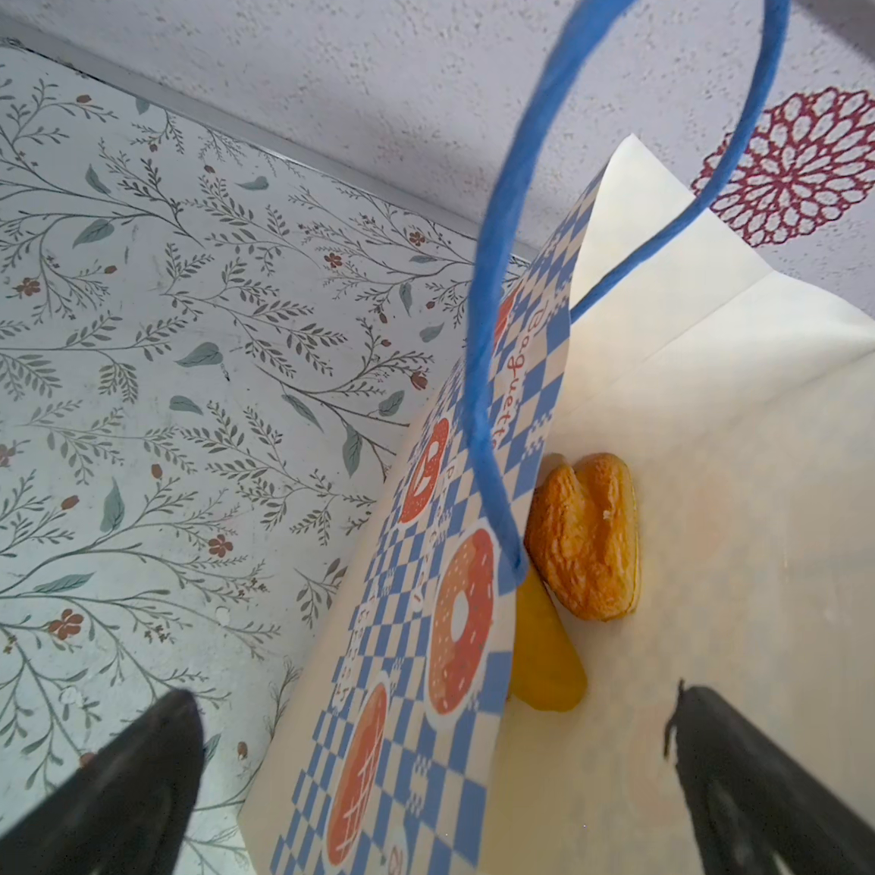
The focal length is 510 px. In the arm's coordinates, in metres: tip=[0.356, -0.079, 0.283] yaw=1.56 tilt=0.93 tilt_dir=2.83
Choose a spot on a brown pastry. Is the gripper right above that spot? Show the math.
Brown pastry: at (581, 537)
Where the gripper would land: (282, 682)
Gap right in the picture ~ 0.165 m
Gap up in the picture ~ 0.079 m
Picture right, in the arm's axes = (cos(yaw), sin(yaw)) = (cos(1.56), sin(1.56)) = (0.011, 1.000)
Picture up, in the arm's axes = (-sin(yaw), cos(yaw)) = (-1.000, 0.011)
Move = gap right * picture right + gap up * picture up = 0.165 * (0.011, 1.000) + 0.079 * (-1.000, 0.011) = (-0.077, 0.166) m
Target = tip + move = (0.356, -0.079) + (-0.077, 0.166) = (0.279, 0.087) m
Distance to move = sqrt((-0.077)**2 + 0.166**2) = 0.183 m
Lined up (within 0.02 m)? 0.183 >= 0.02, so no
